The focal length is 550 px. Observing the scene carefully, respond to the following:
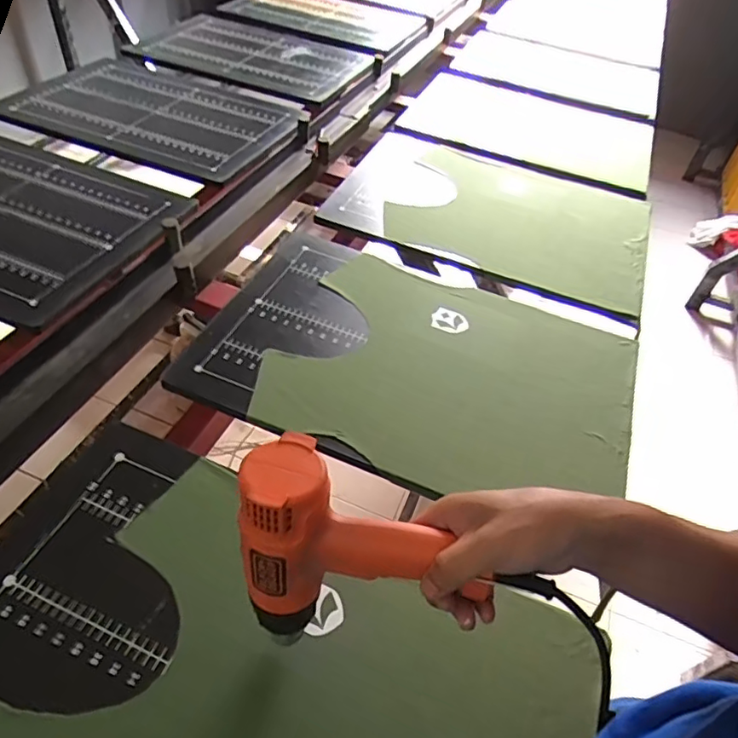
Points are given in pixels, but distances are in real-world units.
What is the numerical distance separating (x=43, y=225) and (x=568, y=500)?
3.116 ft

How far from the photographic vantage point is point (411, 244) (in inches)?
39.97

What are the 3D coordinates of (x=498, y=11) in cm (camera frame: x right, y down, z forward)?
(53.1, -146.1, 229.0)

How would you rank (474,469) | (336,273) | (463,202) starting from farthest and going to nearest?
(463,202), (336,273), (474,469)

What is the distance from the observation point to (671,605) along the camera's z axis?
376 mm

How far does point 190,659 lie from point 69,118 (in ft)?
4.125

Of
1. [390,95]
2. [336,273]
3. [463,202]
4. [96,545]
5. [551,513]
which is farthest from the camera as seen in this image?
[390,95]

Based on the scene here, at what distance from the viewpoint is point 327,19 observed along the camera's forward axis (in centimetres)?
205.5

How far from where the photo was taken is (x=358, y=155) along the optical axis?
160.5 centimetres

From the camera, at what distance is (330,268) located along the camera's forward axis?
0.942 m

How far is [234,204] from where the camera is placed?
43.02 inches

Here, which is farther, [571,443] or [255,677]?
[571,443]

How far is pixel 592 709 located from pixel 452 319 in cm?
54.3

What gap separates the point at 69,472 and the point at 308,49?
5.370 ft

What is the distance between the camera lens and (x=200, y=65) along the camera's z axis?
1.635 meters

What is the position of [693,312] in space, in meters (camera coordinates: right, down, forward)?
(1.486, -0.258, 2.549)

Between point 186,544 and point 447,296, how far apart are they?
21.78 inches

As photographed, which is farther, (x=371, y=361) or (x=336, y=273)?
(x=336, y=273)

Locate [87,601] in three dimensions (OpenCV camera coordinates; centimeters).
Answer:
(-27.1, 22.4, 52.1)

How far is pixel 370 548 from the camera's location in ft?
1.256

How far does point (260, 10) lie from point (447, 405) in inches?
80.90

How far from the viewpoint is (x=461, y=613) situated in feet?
1.188
